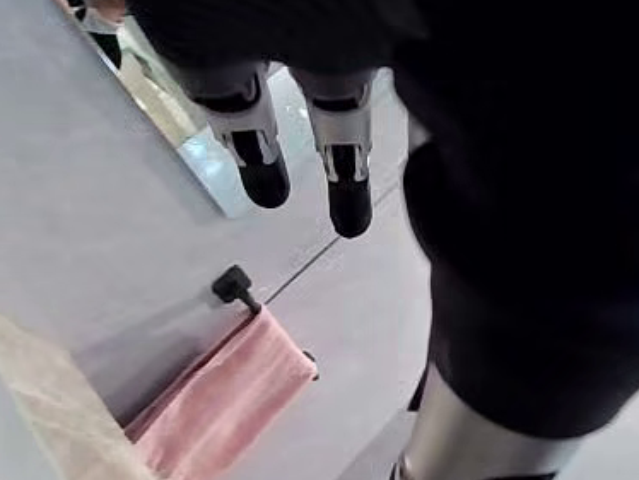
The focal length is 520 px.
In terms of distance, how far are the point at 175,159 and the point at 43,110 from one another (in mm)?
157

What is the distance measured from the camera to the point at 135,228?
2.432 feet

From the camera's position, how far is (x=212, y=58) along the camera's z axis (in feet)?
0.394

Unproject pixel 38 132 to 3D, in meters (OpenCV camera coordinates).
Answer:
(-0.290, -0.110, 0.616)

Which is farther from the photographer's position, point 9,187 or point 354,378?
point 354,378

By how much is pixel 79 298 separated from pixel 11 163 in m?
0.202

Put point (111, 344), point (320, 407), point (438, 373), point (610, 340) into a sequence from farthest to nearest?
point (320, 407)
point (111, 344)
point (438, 373)
point (610, 340)

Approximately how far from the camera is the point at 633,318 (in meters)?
0.059

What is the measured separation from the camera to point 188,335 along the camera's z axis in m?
0.897

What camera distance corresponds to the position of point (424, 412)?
112 mm

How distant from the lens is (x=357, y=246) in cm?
107.3

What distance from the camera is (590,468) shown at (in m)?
1.169

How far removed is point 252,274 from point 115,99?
14.43 inches

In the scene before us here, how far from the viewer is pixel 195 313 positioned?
884 millimetres

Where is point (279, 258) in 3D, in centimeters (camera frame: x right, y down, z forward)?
(-6.8, 3.7, 94.5)

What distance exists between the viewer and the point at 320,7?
0.072 metres

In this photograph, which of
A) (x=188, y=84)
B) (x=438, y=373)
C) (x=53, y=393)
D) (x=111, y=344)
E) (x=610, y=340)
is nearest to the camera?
(x=610, y=340)

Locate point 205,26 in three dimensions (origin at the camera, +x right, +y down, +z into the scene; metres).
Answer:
(-0.020, -0.039, 0.105)

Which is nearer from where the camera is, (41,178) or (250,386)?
(41,178)

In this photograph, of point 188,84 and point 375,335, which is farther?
point 375,335

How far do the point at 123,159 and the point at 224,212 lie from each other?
0.170 metres

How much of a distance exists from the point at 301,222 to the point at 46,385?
0.463 metres

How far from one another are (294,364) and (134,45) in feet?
1.954
